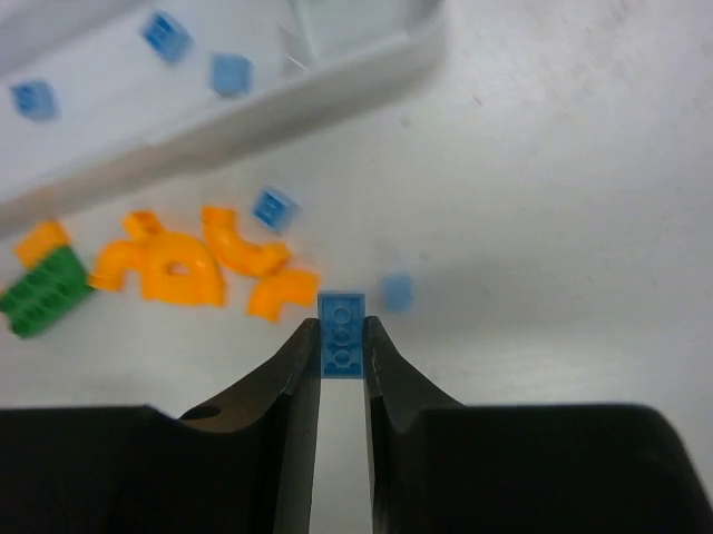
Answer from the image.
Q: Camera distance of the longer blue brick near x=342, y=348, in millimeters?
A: About 145 mm.
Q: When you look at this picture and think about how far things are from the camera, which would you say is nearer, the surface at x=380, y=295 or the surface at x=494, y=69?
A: It looks like the surface at x=494, y=69 is nearer.
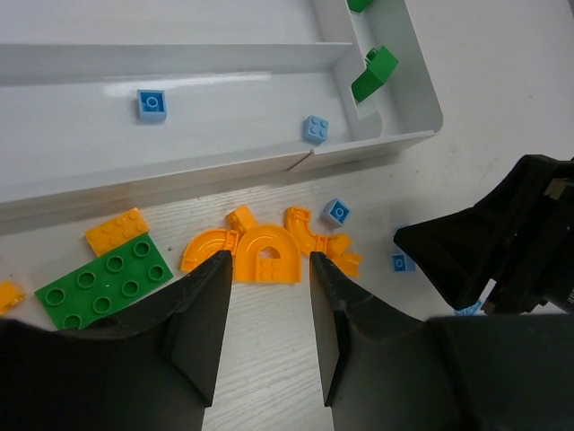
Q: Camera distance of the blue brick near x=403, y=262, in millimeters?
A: About 288 mm.
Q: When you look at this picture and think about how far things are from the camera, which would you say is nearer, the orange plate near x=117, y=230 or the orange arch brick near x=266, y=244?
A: It looks like the orange plate is nearer.
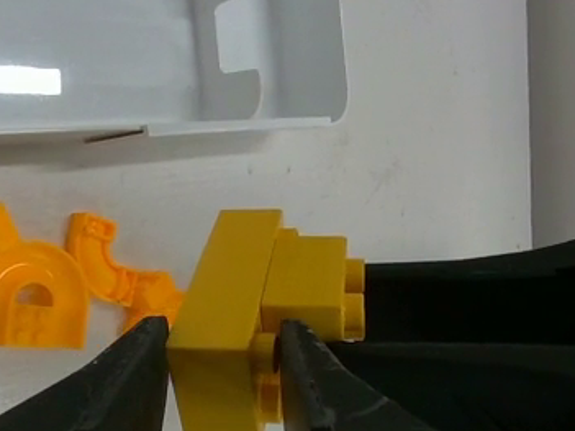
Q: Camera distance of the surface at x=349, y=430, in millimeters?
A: About 82 mm.
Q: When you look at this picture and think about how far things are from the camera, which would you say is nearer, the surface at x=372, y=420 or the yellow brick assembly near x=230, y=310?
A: It looks like the surface at x=372, y=420 is nearer.
